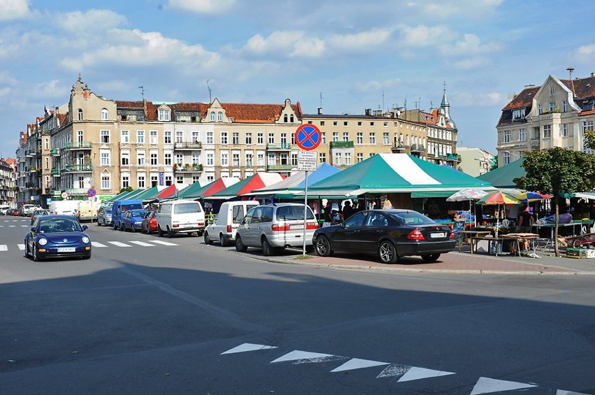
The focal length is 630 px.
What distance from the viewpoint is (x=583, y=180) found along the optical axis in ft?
60.7

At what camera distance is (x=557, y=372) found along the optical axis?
6.18 meters

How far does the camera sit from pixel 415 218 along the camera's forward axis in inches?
690

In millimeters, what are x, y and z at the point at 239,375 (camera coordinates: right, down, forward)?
(-575, 1756, 6258)

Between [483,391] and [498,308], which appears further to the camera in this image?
[498,308]

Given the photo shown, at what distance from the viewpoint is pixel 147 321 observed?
938 centimetres

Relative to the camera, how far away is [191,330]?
8641 millimetres

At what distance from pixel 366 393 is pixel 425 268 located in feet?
35.8

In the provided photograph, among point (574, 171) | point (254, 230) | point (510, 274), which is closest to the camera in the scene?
point (510, 274)

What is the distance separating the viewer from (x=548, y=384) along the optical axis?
5.79m

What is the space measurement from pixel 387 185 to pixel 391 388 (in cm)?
1993

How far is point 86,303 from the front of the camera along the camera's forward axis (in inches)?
444

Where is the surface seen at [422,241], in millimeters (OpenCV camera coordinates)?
(3315, 1170, 16875)

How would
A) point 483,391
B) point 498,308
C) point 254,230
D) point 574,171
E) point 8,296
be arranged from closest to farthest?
point 483,391
point 498,308
point 8,296
point 574,171
point 254,230

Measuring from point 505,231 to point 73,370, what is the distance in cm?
1682

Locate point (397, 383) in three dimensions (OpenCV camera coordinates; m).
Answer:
(0.93, 1.73, 5.91)

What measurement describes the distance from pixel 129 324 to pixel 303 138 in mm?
10378

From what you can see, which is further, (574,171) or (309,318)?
(574,171)

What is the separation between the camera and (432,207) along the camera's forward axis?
29641 millimetres

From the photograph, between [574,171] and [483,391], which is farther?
[574,171]

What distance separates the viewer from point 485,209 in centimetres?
3722

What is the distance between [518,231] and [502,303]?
11.8 metres

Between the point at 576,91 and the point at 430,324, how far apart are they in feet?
251
